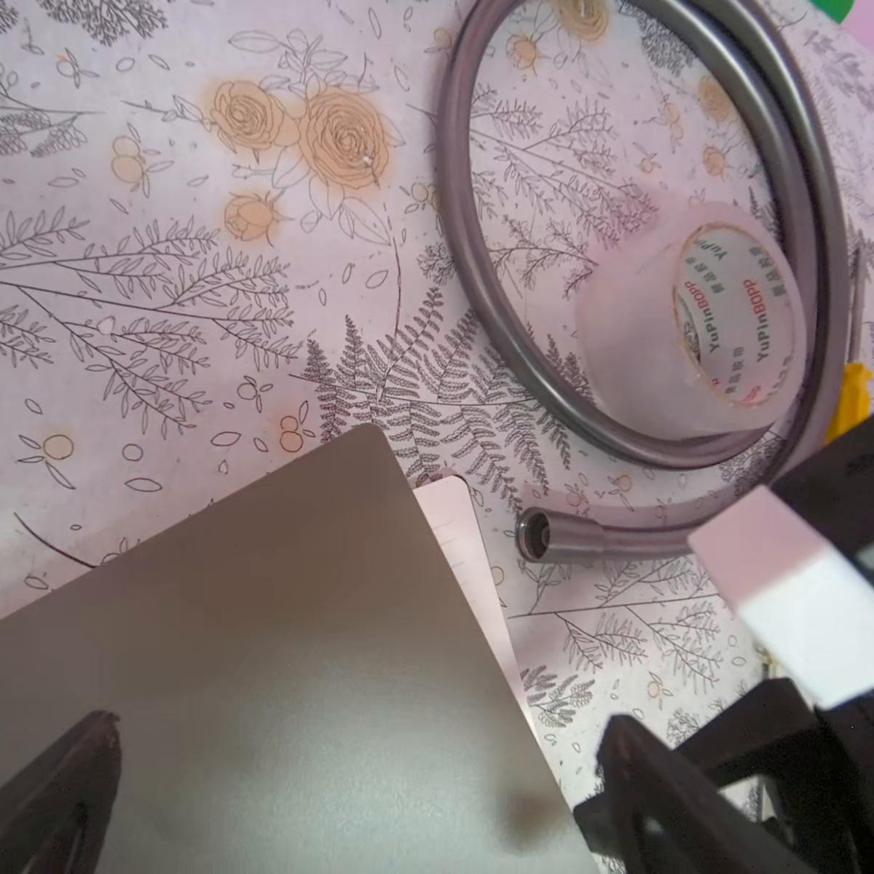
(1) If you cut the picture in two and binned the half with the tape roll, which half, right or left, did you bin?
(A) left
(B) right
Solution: (B)
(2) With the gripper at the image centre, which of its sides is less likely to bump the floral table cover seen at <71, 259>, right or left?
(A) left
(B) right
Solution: (B)
